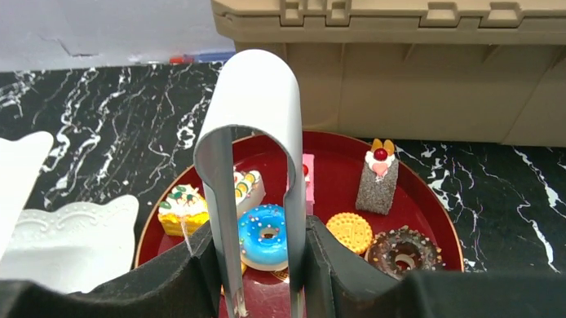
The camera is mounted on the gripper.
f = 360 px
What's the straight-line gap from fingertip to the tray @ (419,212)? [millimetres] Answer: Around 274 mm, I'd say.
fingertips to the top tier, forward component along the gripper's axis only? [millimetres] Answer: I'd say 204 mm.
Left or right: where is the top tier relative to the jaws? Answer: It's right for the top tier.
